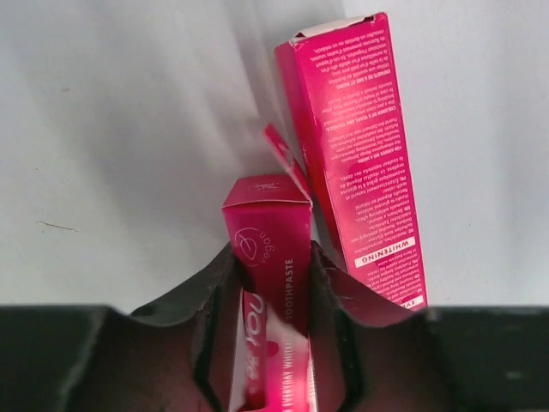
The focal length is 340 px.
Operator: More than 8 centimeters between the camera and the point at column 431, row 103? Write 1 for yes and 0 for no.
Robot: 1
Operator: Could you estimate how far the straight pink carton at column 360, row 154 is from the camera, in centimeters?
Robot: 11.8 centimeters
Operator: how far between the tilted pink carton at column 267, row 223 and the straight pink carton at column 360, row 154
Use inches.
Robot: 1.6 inches
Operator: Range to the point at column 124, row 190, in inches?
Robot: 5.5 inches
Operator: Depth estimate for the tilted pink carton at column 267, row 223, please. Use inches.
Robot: 4.5 inches
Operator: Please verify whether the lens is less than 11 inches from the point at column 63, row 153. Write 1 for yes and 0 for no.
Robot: 1
